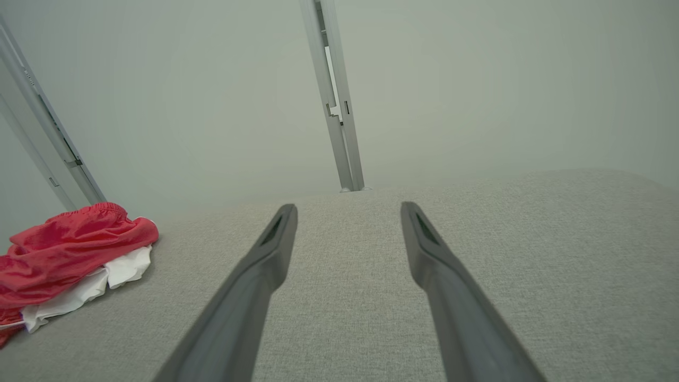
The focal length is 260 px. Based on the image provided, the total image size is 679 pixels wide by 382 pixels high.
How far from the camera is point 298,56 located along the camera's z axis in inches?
27.13

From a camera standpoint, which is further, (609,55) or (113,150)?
(113,150)

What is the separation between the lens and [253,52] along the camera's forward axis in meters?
0.703

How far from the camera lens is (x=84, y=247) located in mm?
343

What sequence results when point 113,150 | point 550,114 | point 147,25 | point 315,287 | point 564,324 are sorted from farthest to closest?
1. point 113,150
2. point 147,25
3. point 550,114
4. point 315,287
5. point 564,324

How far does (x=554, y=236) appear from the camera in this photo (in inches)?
11.37

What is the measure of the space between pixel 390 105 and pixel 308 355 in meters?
0.619

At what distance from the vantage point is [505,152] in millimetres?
697

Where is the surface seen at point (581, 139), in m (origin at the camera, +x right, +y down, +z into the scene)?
(0.614, -0.131, 0.650)

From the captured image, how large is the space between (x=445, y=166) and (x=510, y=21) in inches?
14.32

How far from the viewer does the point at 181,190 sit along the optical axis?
94.9 cm

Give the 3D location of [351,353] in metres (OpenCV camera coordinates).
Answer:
(0.010, 0.137, 0.219)

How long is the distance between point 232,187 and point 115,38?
55.5cm

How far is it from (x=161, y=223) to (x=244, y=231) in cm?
25.0

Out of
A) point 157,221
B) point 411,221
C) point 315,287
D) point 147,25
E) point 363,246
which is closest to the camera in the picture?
point 411,221

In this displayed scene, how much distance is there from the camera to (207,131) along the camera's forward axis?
82.7cm

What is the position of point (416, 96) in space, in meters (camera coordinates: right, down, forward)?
(0.197, -0.242, 0.675)

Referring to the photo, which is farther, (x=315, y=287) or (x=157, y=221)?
(x=157, y=221)

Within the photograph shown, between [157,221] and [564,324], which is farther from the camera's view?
[157,221]

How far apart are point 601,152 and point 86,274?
1.089 m

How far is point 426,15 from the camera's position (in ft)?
1.955

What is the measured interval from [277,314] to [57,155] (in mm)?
1200

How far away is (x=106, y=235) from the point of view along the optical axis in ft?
1.210
